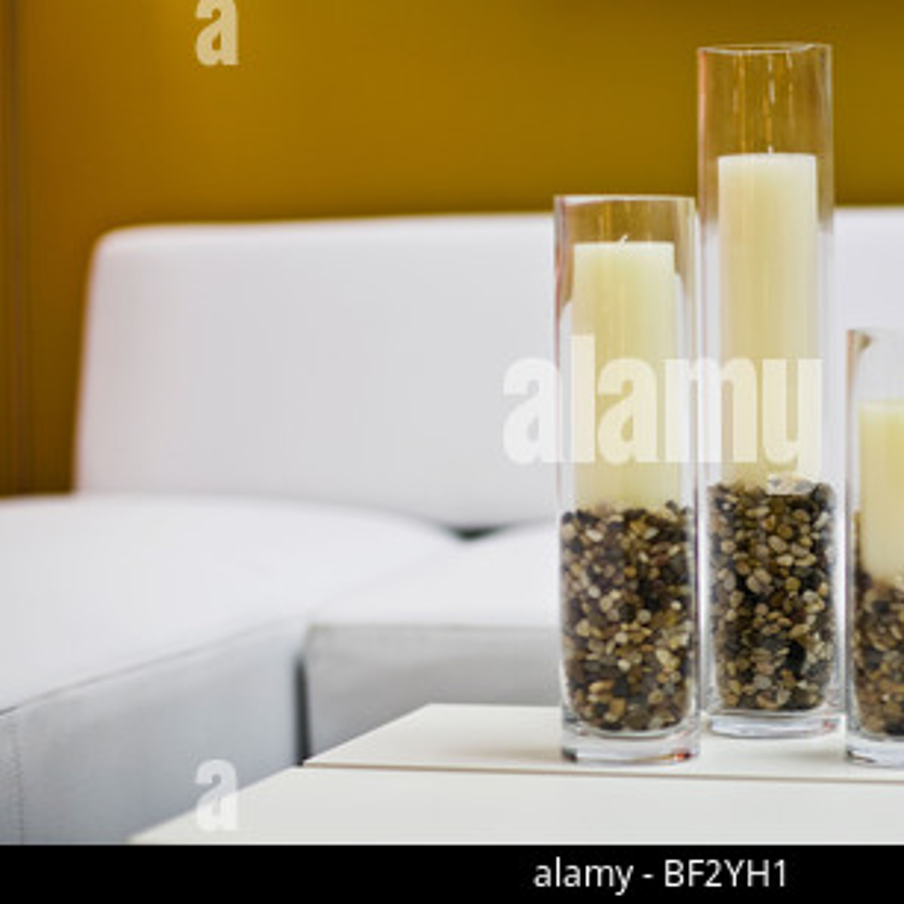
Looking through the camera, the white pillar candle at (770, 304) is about 197.1 centimeters away.
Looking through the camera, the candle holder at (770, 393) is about 196.3 centimeters away.
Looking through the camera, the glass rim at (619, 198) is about 187.7 centimeters away.
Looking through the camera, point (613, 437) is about 186.9 centimeters away.
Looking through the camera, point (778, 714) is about 195.0 centimeters away.
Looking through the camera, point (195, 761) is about 249.0 centimeters away.
